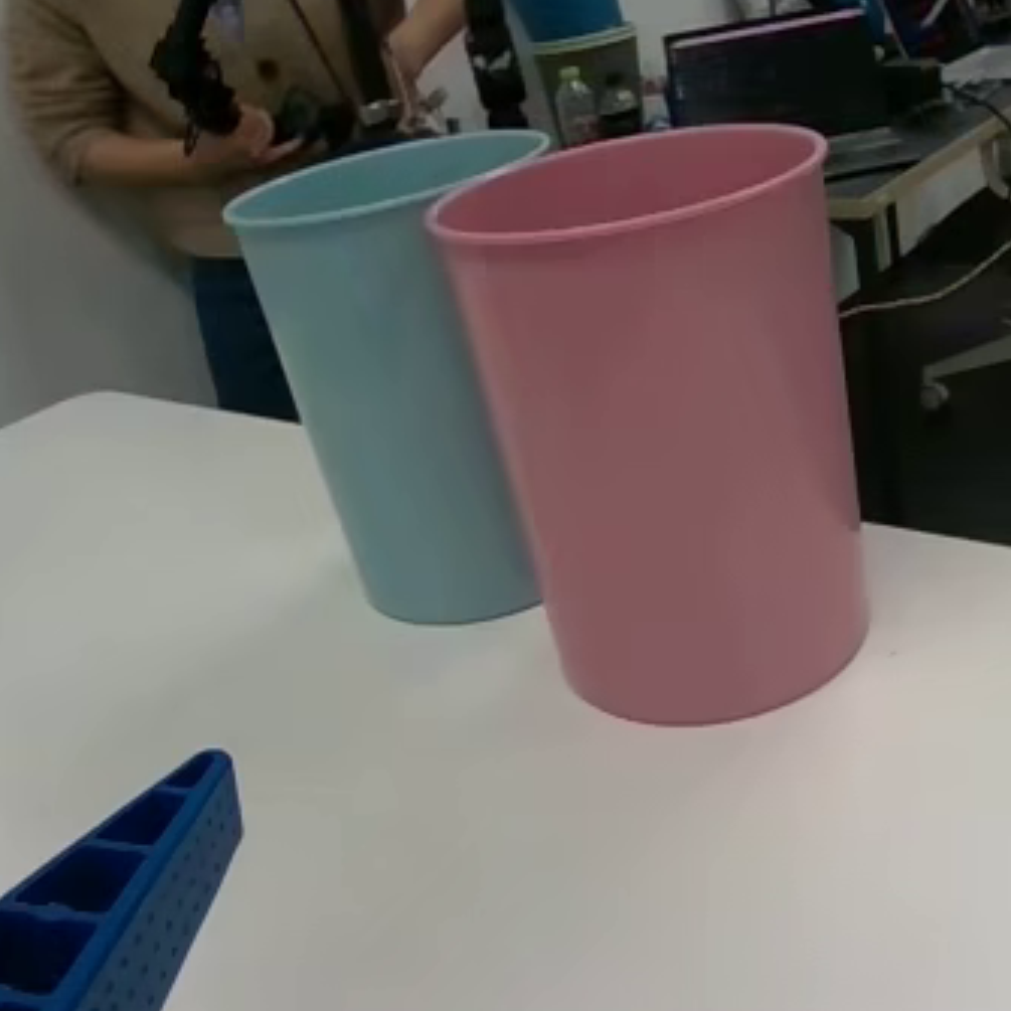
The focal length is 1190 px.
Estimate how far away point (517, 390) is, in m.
0.460
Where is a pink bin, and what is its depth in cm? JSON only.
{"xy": [662, 378], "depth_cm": 43.6}
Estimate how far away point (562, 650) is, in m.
0.536
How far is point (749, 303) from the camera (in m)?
0.435
